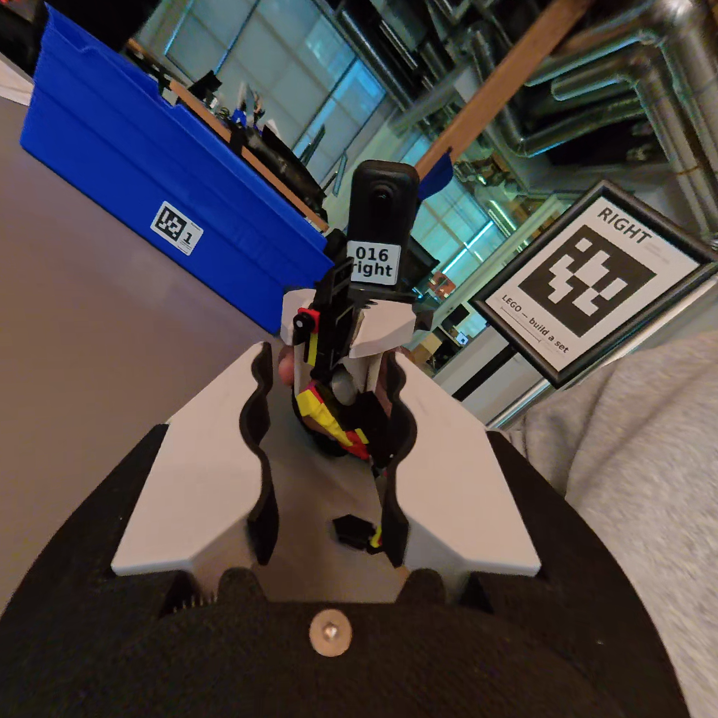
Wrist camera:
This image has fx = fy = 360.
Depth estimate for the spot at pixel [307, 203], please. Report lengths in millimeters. 1603
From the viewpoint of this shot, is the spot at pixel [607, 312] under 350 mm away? no
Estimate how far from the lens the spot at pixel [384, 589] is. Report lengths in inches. 8.4
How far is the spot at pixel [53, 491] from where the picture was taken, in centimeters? 12.1
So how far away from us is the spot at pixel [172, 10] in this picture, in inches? 196.5
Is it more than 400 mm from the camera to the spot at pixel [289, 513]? no
